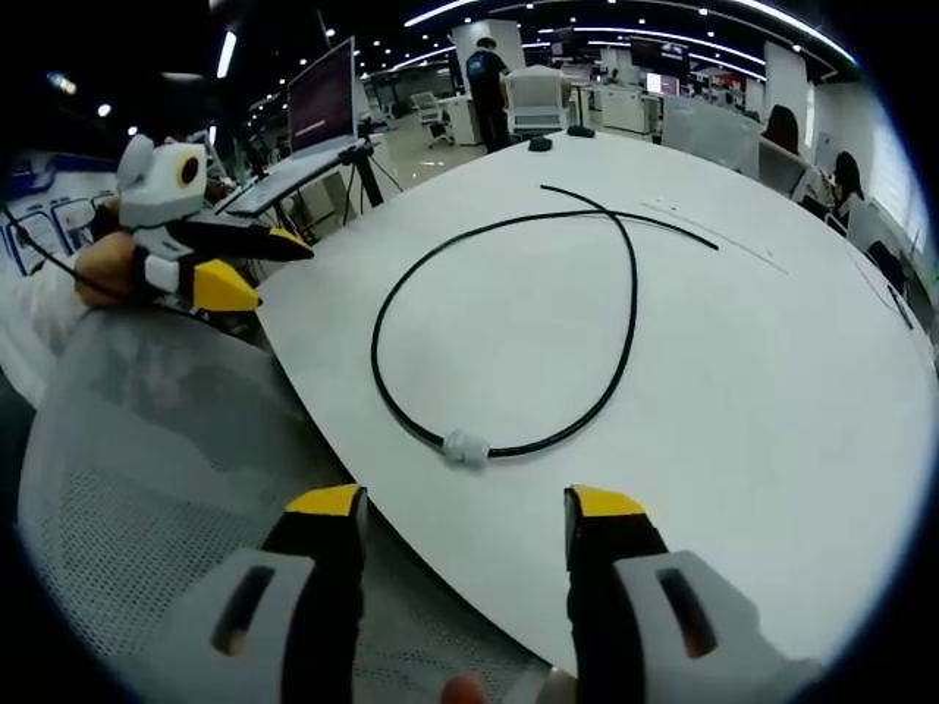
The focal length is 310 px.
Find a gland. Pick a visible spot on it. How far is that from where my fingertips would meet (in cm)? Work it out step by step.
Where the fingertips would meet: at (478, 497), depth ~ 12.5 cm
Gland: at (465, 448), depth ~ 21.1 cm
Ahead = object depth - fingertip depth = 21.1 - 12.5 = 8.6 cm
Right of the fingertips ~ -0.7 cm
Down from the fingertips ~ 0.3 cm
Total distance = sqrt(ahead**2 + right**2 + down**2) = sqrt(8.6**2 + (-0.7)**2 + 0.3**2) = 8.6 cm
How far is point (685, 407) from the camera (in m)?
0.21
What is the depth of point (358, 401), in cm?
27.2
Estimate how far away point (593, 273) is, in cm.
32.7
